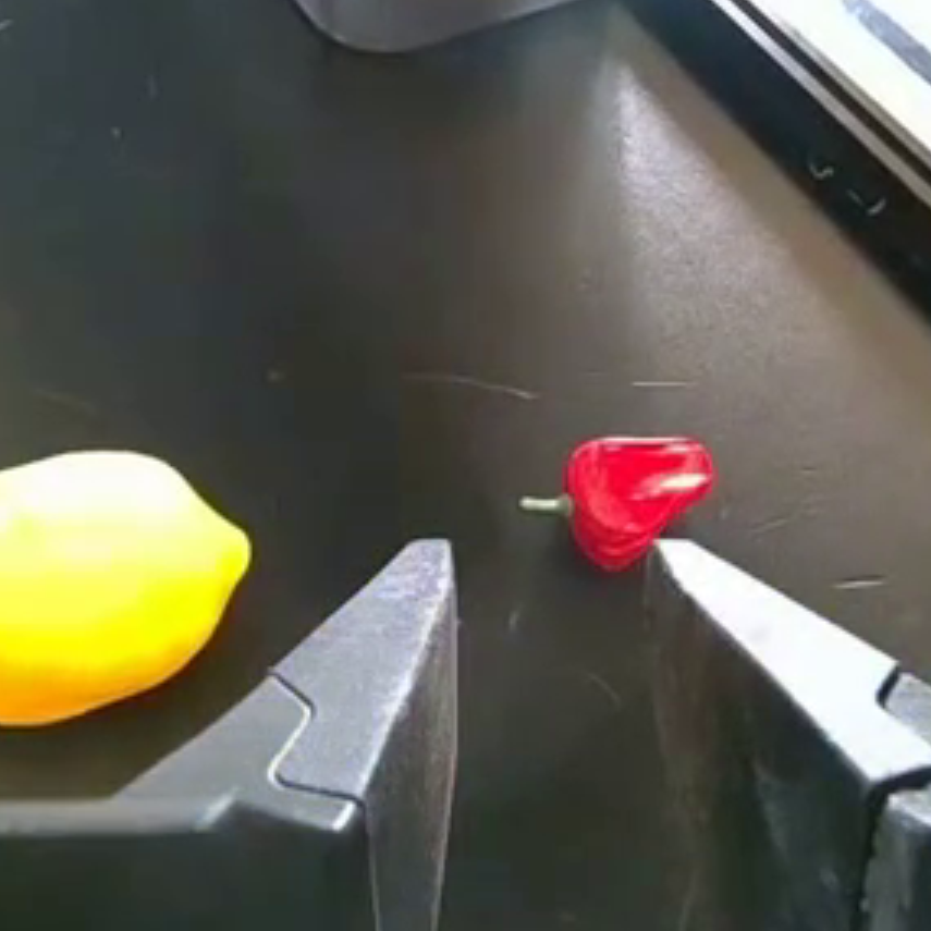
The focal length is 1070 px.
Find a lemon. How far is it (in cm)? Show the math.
Location: (60, 589)
Edge pixels: (19, 467), (99, 705)
Size in pixels = √((99 − 19)² + (705 − 467)²) = 251 px
Physical size ≈ 4.8 cm
Depth = focal length × physical size ÷ size in pixels = 1070 × 4.8 ÷ 251 = 20.5 cm
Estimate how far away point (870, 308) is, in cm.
31.9
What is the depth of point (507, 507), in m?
0.264
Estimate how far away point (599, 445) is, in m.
0.253
